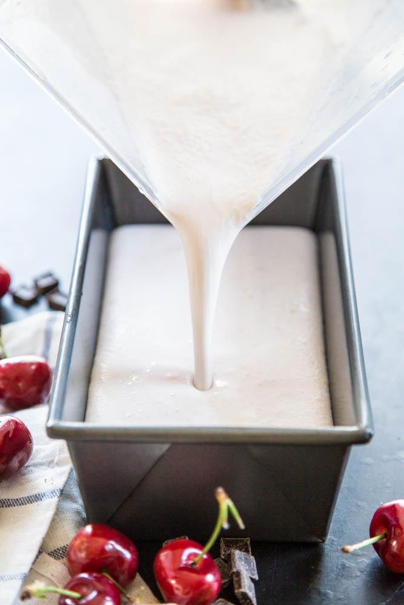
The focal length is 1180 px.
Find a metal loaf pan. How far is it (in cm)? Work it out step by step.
Position in the image: (202, 454)
Edges: (202, 539), (268, 206)
Size in the image = √((268 - 202)² + (539 - 206)²) = 339 px
Physical size ≈ 13.4 cm
Distance from the camera = focal length × physical size / size in the image = 1180 × 13.4 / 339 = 46.6 cm
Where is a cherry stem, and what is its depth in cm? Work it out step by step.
Position in the image: (220, 520)
Edges: (197, 564), (230, 499)
Size in the image = √((230 - 197)² + (564 - 499)²) = 73 px
Physical size ≈ 2.6 cm
Distance from the camera = focal length × physical size / size in the image = 1180 × 2.6 / 73 = 42.0 cm
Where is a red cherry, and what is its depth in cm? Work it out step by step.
Position in the image: (103, 553)
Edges: (69, 543), (138, 564)
Size in the image = √((138 - 69)² + (564 - 543)²) = 72 px
Physical size ≈ 2.7 cm
Distance from the camera = focal length × physical size / size in the image = 1180 × 2.7 / 72 = 44.2 cm
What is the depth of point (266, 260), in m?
0.580
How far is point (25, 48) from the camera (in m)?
0.427
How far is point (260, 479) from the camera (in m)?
0.453
